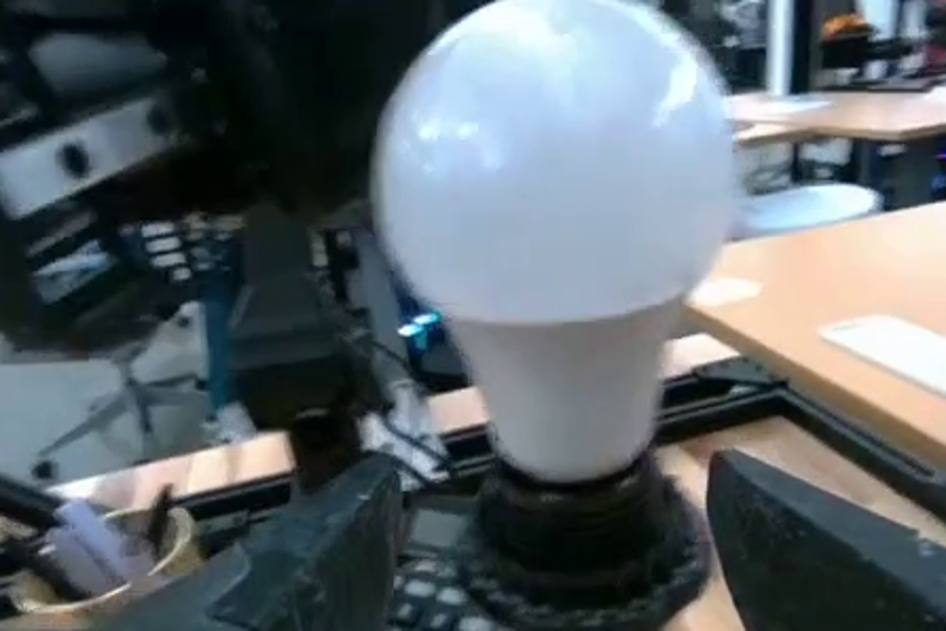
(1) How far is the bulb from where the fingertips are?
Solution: 63 millimetres.
